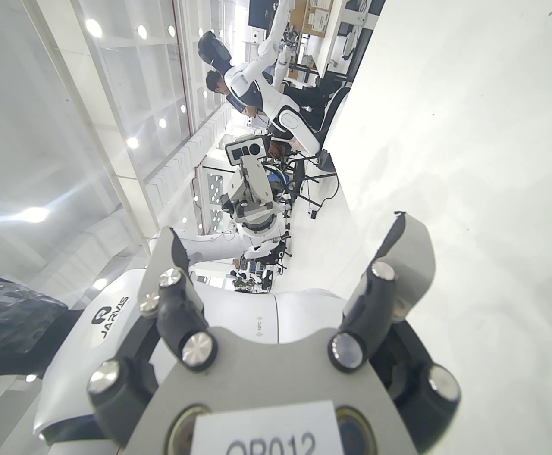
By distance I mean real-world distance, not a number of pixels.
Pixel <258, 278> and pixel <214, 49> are 4075 millimeters apart.
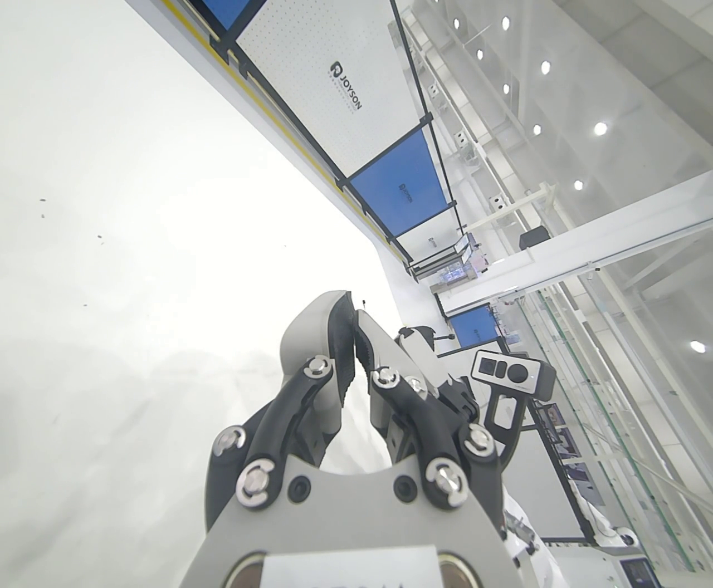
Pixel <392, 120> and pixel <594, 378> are 4914 millimeters apart.
